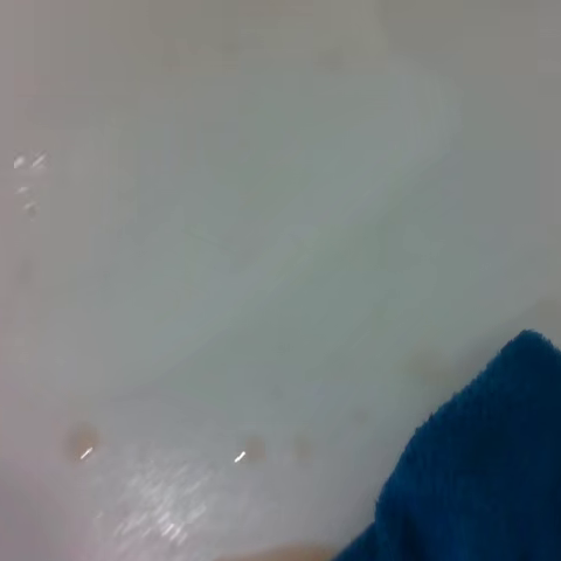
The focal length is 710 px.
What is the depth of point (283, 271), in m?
0.231
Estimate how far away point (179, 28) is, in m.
0.248
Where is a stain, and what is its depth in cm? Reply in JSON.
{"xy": [83, 438], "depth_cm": 23.0}
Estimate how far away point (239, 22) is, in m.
0.246
